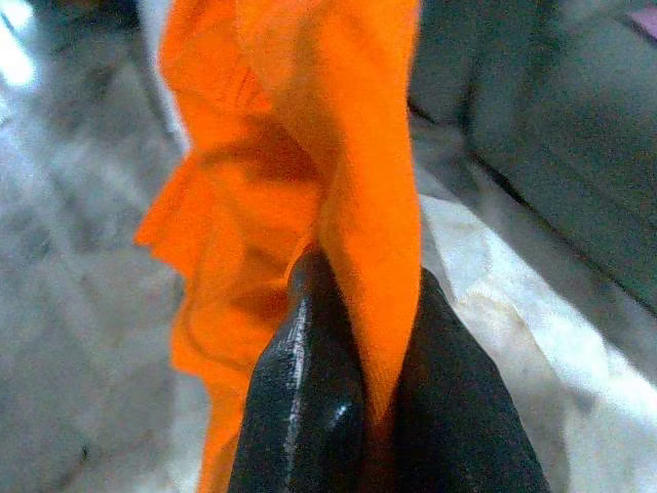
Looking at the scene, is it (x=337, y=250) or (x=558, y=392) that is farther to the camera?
(x=558, y=392)

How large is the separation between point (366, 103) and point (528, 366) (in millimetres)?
895

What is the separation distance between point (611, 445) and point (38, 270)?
3.958 feet

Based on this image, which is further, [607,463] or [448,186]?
[448,186]

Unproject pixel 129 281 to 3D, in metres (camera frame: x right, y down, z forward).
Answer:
(-0.438, 0.078, 0.905)

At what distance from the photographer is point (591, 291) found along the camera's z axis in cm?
92.4

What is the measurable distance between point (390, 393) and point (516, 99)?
986mm

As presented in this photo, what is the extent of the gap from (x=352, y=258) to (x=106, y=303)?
95.3 cm

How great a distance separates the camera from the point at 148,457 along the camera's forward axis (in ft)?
2.339

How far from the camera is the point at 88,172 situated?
1.095 metres

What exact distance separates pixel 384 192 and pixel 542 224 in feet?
3.628

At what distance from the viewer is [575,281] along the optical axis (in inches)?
36.89

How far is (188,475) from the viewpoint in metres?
0.693

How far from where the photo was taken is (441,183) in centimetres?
111.2

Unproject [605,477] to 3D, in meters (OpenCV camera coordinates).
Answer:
(0.481, 0.404, 0.724)

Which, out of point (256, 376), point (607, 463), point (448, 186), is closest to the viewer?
point (256, 376)

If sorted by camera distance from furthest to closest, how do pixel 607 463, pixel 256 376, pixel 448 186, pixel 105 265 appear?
pixel 448 186, pixel 105 265, pixel 607 463, pixel 256 376

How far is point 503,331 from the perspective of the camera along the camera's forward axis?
86.1 cm

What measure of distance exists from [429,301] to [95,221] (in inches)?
43.22

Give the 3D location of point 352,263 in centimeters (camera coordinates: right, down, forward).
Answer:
(0.3, 0.3, 6.1)

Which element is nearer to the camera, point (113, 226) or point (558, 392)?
point (558, 392)

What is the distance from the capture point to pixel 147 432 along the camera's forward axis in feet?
2.432

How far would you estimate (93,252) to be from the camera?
94.2 centimetres
